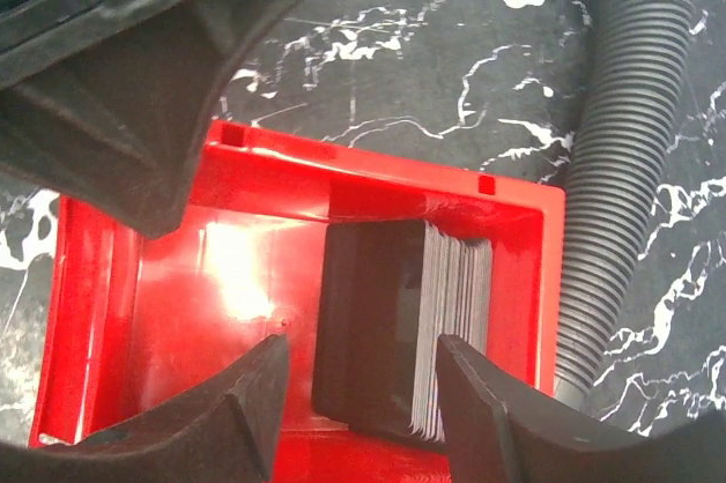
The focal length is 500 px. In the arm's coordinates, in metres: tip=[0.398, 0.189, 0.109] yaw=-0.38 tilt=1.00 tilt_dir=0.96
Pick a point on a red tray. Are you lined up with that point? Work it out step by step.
Red tray: at (167, 303)
Where the gripper would land if lowered straight down: (296, 339)
Offset right in the picture: about -0.056 m
Offset up in the picture: about 0.015 m
Picture right, in the arm's axes = (cos(yaw), sin(yaw)) = (cos(-0.38), sin(-0.38)) = (0.929, -0.371)
Picture up, in the arm's axes = (-sin(yaw), cos(yaw)) = (0.371, 0.929)
Move = offset right * picture right + offset up * picture up = -0.056 * (0.929, -0.371) + 0.015 * (0.371, 0.929) = (-0.046, 0.035) m
New position = tip + move = (0.398, 0.189) + (-0.046, 0.035) = (0.352, 0.224) m
Length of the move = sqrt((-0.046)^2 + 0.035^2) = 0.058 m
Lined up (within 0.02 m)? 0.058 >= 0.02, so no
